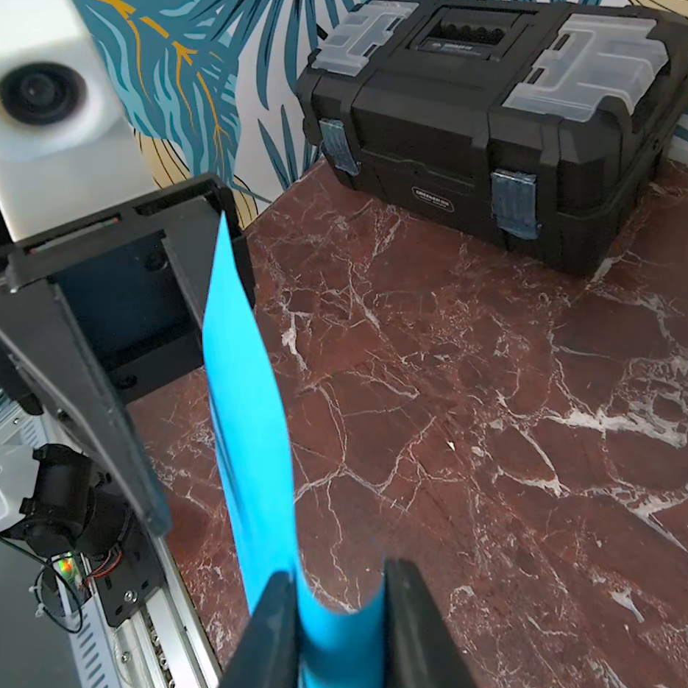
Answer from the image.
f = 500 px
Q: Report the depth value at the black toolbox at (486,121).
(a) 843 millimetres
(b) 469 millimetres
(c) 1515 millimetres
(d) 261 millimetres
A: (b) 469 millimetres
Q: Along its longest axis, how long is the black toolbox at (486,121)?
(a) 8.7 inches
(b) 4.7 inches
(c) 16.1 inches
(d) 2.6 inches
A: (c) 16.1 inches
